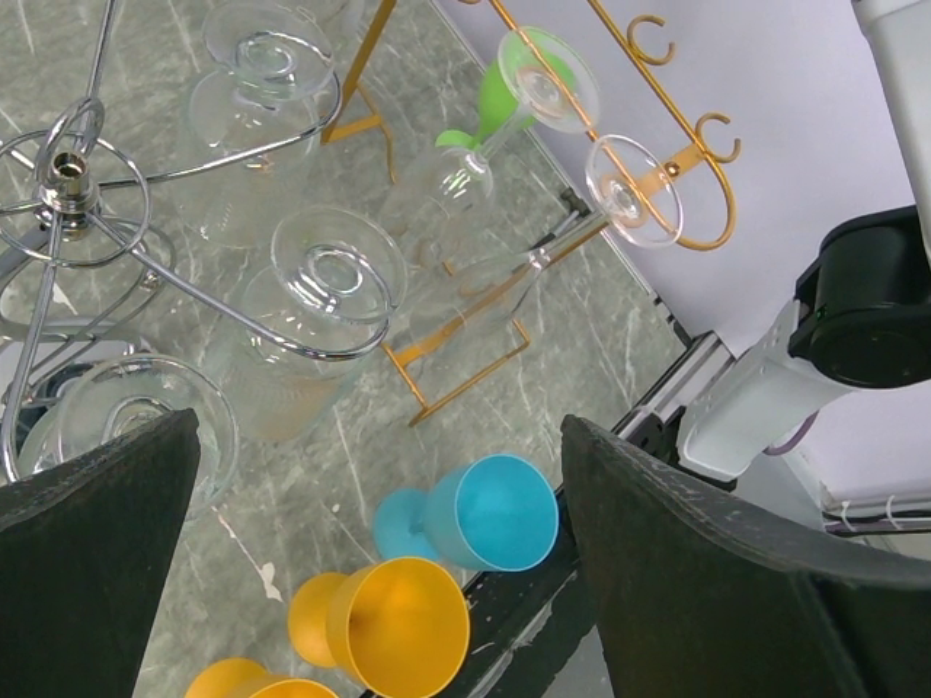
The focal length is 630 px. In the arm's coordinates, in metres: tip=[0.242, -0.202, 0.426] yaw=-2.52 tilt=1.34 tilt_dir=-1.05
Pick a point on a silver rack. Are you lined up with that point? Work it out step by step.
Silver rack: pixel (67, 211)
Where the gripper would land if it went straight down: (177, 570)
Gap right in the image ≈ -0.090 m
Gap up in the image ≈ 0.091 m
Image right, in the arm's axes = (cos(yaw), sin(yaw)) = (cos(-2.52), sin(-2.52)) = (-0.813, -0.582)
Image up, in the arm's axes = (-sin(yaw), cos(yaw)) = (0.582, -0.813)
Move = gap right × image right + gap up × image up = -0.090 × (-0.813, -0.582) + 0.091 × (0.582, -0.813) = (0.126, -0.022) m
New position = tip + move = (0.242, -0.202) + (0.126, -0.022) = (0.368, -0.224) m
Distance to move = √(0.126² + (-0.022)²) = 0.128 m
Lined up (within 0.02 m)? 0.128 ≥ 0.02, so no
